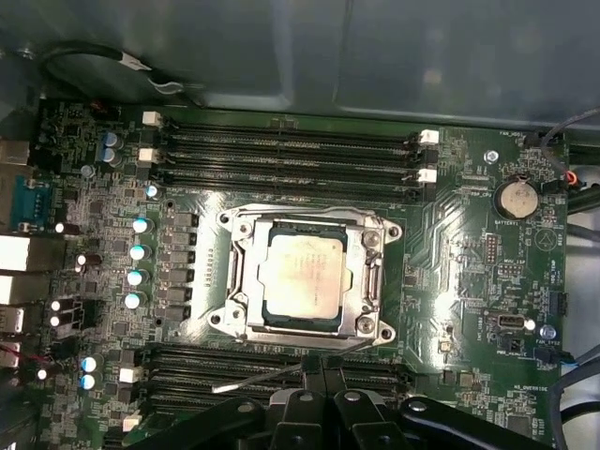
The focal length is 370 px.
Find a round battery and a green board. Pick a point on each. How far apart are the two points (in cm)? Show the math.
Round battery: pixel (514, 197), depth ≈ 20.0 cm
Green board: pixel (450, 234), depth ≈ 20.6 cm
Gap across the image ≈ 3.8 cm
Depth gap = 20.6 - 20.0 = 0.6 cm
Straight-line distance = √(gap across the image² + depth gap²) = √(3.8² + 0.6²) = 3.8 cm
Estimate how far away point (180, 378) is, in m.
0.201
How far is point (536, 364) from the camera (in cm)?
20.0
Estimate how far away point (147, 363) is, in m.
0.196
